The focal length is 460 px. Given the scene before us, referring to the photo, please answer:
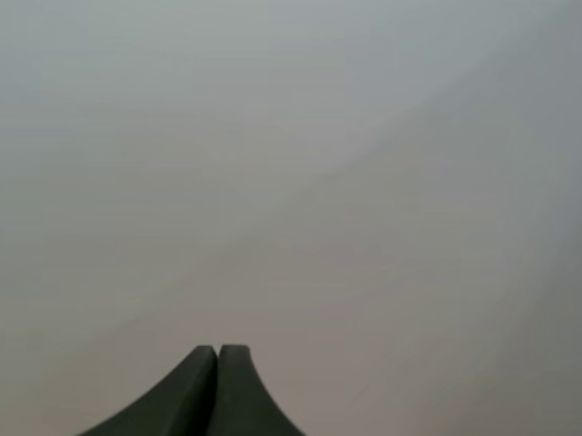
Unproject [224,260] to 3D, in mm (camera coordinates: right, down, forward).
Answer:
(-64, 41, 437)

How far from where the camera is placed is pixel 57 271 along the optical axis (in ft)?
1.416

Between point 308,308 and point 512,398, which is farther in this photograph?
point 512,398

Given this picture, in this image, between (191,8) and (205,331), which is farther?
(205,331)

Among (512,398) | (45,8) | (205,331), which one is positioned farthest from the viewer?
(512,398)

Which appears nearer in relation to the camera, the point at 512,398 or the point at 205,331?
the point at 205,331

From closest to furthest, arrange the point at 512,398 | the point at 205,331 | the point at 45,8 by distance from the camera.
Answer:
the point at 45,8 → the point at 205,331 → the point at 512,398

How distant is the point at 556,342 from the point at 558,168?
0.198 meters

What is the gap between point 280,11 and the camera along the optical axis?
363 mm

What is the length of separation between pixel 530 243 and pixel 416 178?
0.136m

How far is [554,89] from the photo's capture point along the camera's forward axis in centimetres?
39.9

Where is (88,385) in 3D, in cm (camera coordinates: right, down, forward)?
(-22.2, 18.4, 48.4)

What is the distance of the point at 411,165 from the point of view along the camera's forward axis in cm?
41.4

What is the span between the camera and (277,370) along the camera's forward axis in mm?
489

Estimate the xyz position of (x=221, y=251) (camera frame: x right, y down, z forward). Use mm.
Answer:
(-67, 32, 434)

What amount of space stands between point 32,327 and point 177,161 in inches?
9.35

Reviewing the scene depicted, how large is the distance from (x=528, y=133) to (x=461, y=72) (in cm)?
8.3

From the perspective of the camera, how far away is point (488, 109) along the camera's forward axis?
1.316 feet

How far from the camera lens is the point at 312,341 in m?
0.477

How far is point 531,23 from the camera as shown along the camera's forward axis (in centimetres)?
37.9

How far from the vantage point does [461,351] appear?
49.4cm

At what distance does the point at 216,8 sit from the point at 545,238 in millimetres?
364

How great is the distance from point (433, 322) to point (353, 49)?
0.925ft
